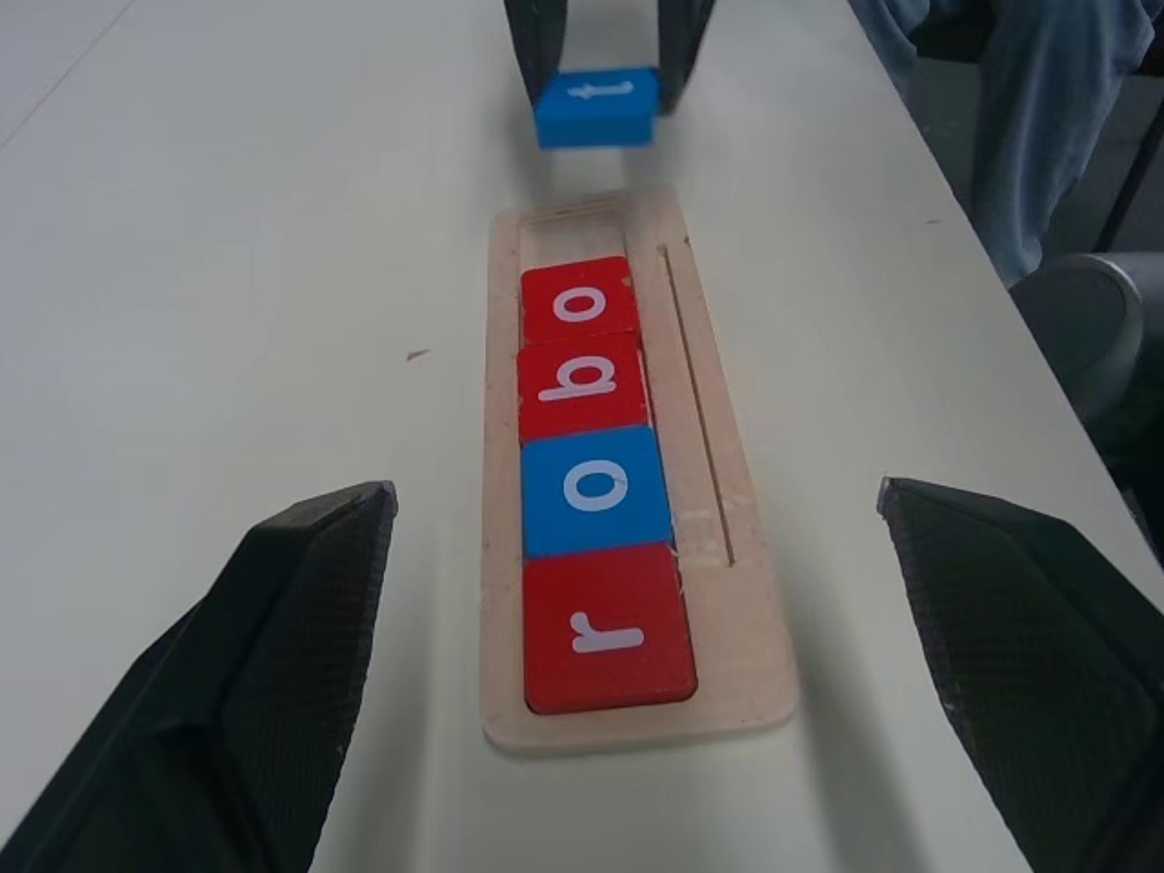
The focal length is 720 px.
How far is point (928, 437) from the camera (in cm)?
15.2
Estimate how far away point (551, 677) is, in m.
0.121
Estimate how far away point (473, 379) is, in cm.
17.9
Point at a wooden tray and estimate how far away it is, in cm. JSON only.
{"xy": [746, 664], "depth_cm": 12.1}
